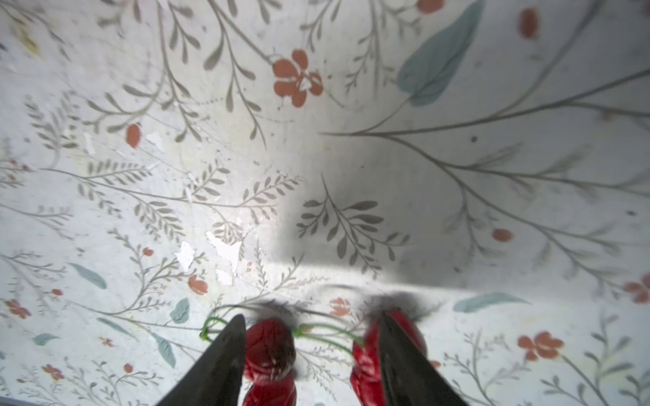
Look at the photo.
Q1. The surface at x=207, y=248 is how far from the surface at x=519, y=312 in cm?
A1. 15.5 centimeters.

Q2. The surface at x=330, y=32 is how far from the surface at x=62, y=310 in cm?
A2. 23.4 centimeters.

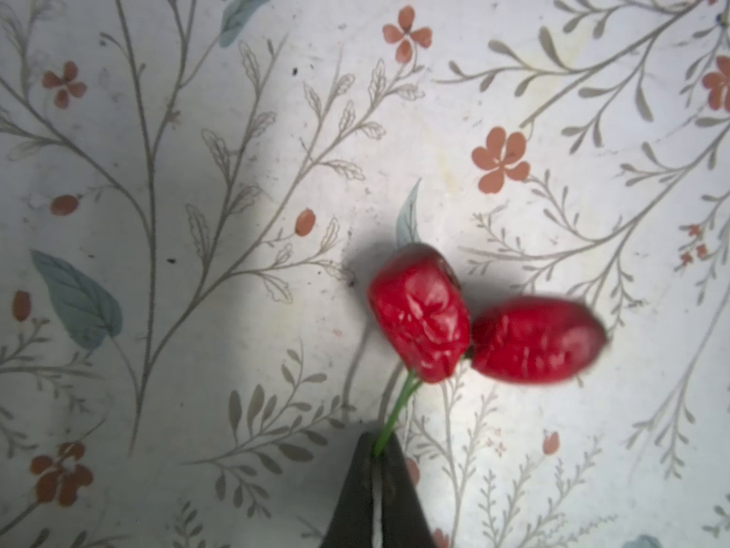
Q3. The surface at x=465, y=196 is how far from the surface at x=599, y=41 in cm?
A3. 6.3 centimeters.

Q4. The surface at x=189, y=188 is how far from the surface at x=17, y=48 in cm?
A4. 6.1 centimeters.

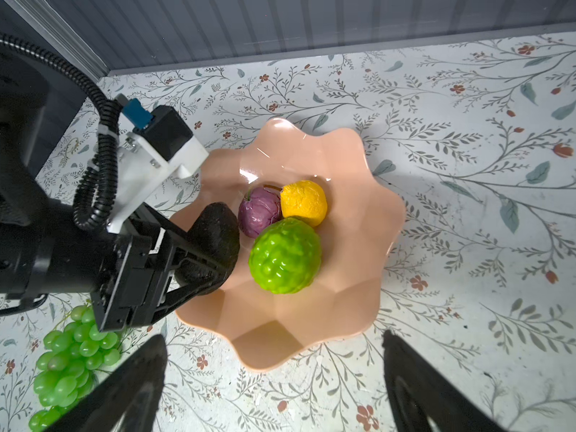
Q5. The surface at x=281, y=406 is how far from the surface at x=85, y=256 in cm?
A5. 21.8 centimeters.

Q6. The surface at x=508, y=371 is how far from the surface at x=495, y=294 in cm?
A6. 5.8 centimeters.

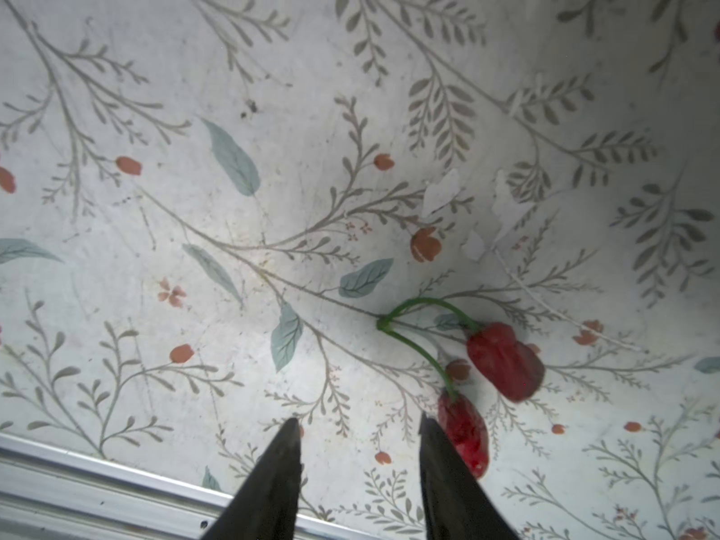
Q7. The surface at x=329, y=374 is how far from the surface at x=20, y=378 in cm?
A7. 13.2 centimeters.

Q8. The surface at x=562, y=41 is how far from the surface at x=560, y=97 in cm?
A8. 1.5 centimeters.

